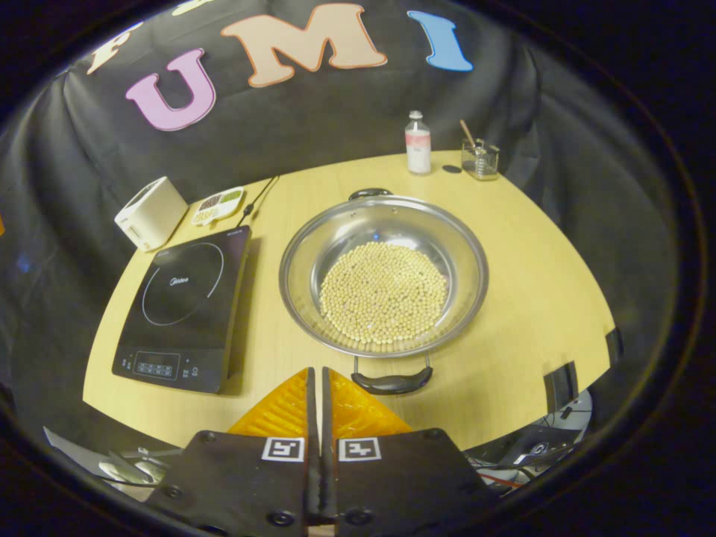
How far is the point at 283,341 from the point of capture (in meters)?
0.313

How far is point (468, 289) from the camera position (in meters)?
0.296

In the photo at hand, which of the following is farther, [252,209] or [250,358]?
[252,209]

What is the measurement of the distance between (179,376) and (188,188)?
63.7cm

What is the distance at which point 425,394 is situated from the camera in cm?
24.5

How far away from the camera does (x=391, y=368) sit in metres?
0.272

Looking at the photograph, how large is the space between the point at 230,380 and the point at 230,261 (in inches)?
8.65

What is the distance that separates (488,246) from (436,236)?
116 millimetres

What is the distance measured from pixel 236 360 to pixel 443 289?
1.074ft

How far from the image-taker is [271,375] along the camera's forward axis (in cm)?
27.8

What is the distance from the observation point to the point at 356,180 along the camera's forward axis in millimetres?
585

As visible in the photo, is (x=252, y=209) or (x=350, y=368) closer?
(x=350, y=368)

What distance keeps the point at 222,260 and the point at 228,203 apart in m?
0.315

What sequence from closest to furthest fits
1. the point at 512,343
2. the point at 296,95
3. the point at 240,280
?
1. the point at 512,343
2. the point at 240,280
3. the point at 296,95

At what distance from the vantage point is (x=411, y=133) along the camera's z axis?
47.3 cm

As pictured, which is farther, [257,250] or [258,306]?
[257,250]

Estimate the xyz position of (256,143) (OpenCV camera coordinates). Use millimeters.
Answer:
(-266, -404, 542)

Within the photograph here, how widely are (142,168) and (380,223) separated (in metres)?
0.700

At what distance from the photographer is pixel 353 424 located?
0.082 m

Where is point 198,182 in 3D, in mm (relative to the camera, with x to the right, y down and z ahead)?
(-471, -308, 564)

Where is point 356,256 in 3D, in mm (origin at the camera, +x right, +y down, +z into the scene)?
(-1, -23, 398)

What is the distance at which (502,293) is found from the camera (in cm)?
32.5

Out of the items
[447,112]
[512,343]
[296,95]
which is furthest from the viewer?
[447,112]
